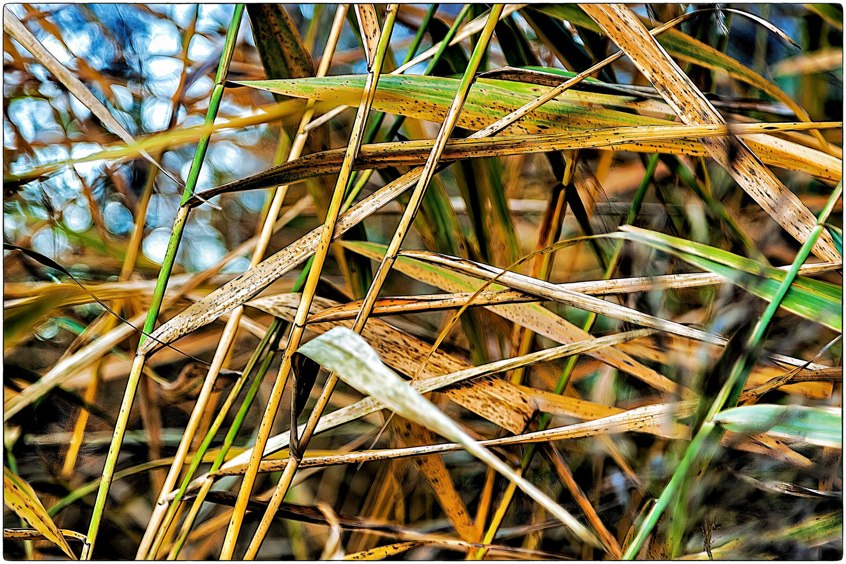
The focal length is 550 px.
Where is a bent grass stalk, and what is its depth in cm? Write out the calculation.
Position in the image: (309, 292)
Opposite edges: (228, 558), (398, 4)
Apparent span = √((398 - 228)² + (558 - 4)²) = 579 px
Actual span ≈ 27.3 cm
Distance = focal length · actual span / apparent span = 550 · 27.3 / 579 = 25.9 cm
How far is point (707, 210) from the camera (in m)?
0.330
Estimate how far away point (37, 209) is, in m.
0.329
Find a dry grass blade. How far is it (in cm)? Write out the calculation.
Position in the image: (436, 383)
Opposite edges: (192, 484), (645, 332)
Apparent span = √((645 - 192)² + (484 - 332)²) = 478 px
Actual span ≈ 25.5 cm
Distance = focal length · actual span / apparent span = 550 · 25.5 / 478 = 29.3 cm
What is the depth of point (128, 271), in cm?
33.0
